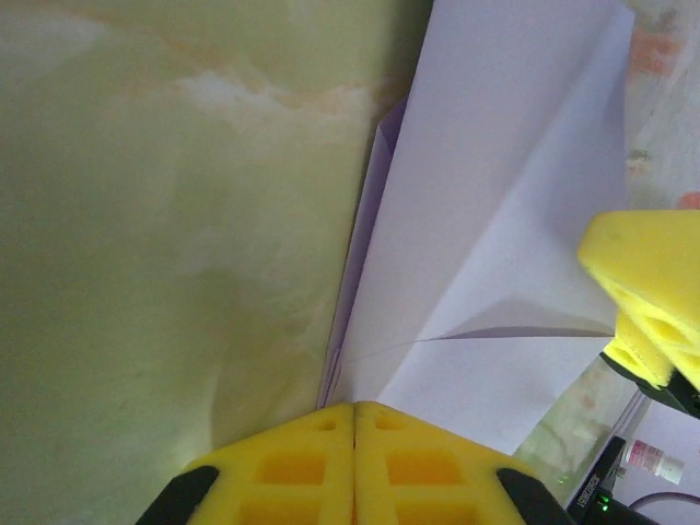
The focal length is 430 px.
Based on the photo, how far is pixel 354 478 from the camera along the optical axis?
63 millimetres

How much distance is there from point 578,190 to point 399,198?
71 mm

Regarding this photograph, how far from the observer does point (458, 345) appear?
10.9 cm

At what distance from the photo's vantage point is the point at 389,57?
76 millimetres

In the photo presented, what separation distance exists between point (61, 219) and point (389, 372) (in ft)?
0.228

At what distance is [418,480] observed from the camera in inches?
2.83

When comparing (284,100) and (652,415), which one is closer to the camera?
(284,100)

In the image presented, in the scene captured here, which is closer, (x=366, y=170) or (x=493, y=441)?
(x=366, y=170)

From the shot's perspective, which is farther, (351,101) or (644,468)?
(644,468)

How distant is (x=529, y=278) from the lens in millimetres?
119

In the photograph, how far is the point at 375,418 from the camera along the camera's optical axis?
0.265 ft

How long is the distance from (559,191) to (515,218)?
0.020 m

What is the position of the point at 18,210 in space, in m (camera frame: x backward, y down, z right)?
(-0.044, -0.005, -0.035)

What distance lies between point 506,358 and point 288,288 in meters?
0.079

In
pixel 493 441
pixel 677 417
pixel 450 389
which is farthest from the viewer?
pixel 677 417

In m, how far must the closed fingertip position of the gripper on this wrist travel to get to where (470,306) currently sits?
0.037

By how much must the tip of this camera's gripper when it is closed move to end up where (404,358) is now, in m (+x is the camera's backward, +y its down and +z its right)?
(-0.002, -0.008, 0.011)

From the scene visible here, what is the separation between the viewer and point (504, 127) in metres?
0.101

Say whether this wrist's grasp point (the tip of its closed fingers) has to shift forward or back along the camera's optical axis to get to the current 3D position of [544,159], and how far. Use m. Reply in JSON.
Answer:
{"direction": "forward", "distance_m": 0.019}

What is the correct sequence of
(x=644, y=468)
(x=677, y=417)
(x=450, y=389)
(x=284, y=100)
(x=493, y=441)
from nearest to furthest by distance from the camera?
1. (x=284, y=100)
2. (x=450, y=389)
3. (x=493, y=441)
4. (x=644, y=468)
5. (x=677, y=417)

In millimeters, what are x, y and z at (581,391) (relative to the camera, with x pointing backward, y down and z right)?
(-263, 79, 143)

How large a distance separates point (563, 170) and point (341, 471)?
102 millimetres

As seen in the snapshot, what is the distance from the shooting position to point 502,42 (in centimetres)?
9.3

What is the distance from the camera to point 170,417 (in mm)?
63

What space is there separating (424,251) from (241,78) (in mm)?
52

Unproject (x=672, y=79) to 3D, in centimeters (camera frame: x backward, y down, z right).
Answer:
(-22.7, -9.8, 17.2)

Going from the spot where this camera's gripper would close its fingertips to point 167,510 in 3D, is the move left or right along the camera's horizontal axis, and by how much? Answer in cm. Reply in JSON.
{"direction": "left", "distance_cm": 2.4}
